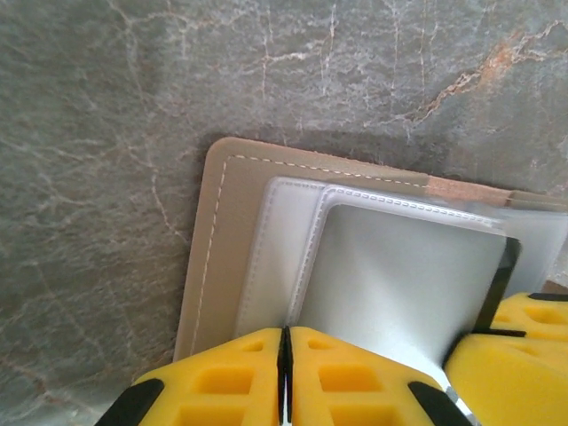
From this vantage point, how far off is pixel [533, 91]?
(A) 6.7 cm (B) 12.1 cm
B
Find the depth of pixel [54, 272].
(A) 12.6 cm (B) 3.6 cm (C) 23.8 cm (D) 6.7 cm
D
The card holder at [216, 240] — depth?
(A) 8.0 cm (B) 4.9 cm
A
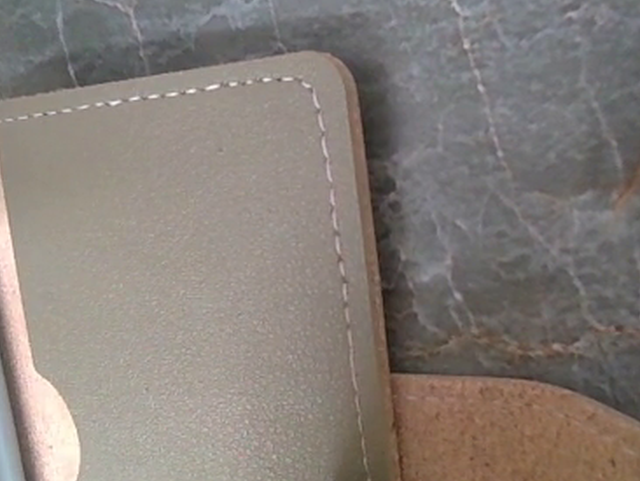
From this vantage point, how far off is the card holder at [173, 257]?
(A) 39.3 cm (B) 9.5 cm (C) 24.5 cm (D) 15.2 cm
B
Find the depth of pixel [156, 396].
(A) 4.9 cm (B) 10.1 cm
B
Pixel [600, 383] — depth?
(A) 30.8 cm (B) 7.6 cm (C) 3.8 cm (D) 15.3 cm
B
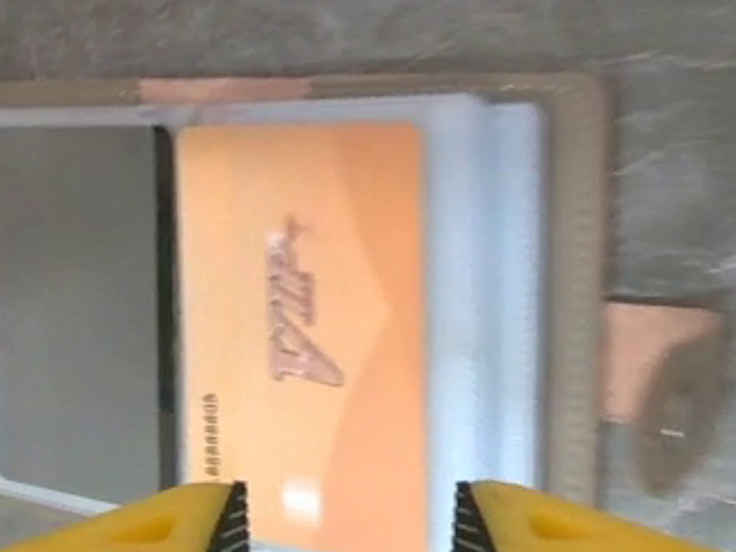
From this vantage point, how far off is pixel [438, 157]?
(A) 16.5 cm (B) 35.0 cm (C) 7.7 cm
A
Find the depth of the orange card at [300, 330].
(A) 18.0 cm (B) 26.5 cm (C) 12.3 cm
A
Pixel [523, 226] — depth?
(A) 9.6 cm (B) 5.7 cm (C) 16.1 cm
C
